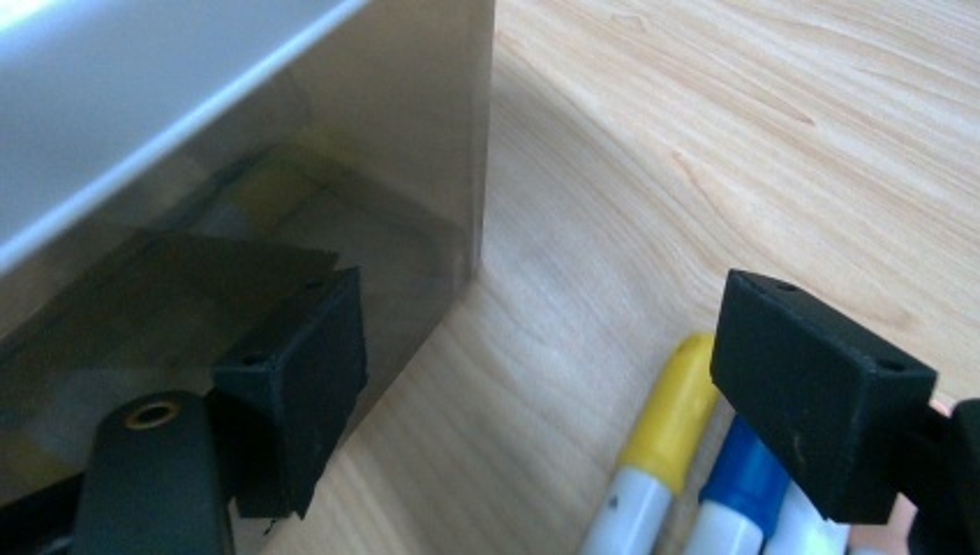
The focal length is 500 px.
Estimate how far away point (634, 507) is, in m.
0.120
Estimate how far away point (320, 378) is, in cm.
7.6
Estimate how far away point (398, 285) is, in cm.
11.8
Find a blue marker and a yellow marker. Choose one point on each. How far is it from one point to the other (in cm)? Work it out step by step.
Blue marker: at (743, 491), depth ≈ 12.1 cm
Yellow marker: at (669, 428), depth ≈ 12.9 cm
Gap across the image ≈ 1.9 cm
Depth gap = 12.9 − 12.1 = 0.8 cm
Straight-line distance = √(gap across the image² + depth gap²) = √(1.9² + 0.8²) = 2.1 cm
